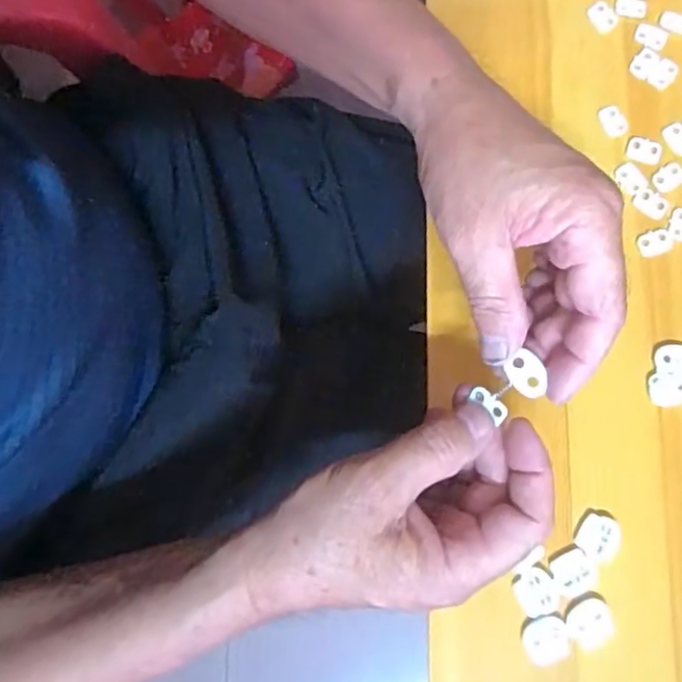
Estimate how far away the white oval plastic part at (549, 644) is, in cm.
32.6
